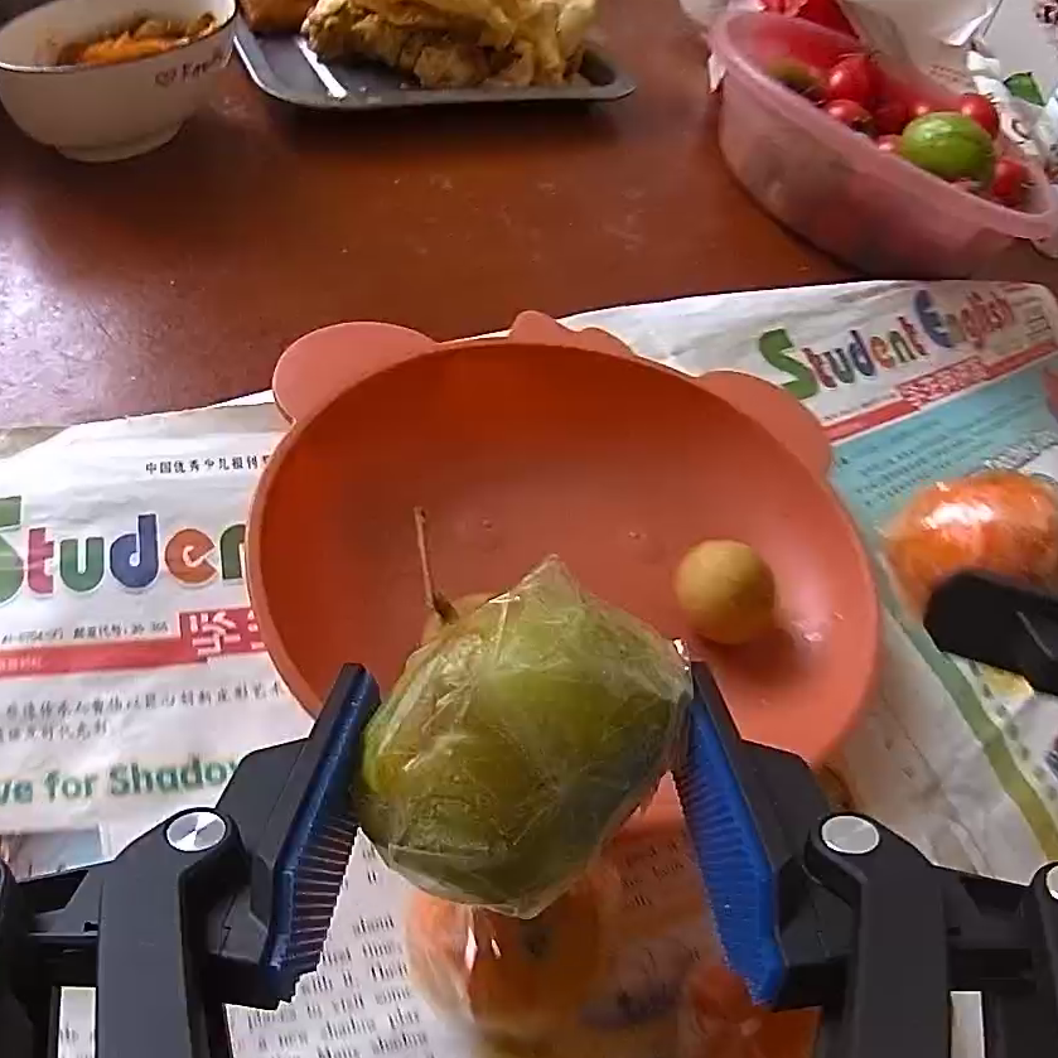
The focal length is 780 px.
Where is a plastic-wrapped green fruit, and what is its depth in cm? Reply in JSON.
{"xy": [522, 733], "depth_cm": 9.0}
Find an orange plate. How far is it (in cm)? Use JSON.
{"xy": [536, 443], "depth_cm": 22.0}
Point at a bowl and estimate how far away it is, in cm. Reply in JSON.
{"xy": [95, 112], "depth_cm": 24.5}
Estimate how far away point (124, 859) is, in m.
0.07
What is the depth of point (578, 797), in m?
0.09
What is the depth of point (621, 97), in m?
0.40
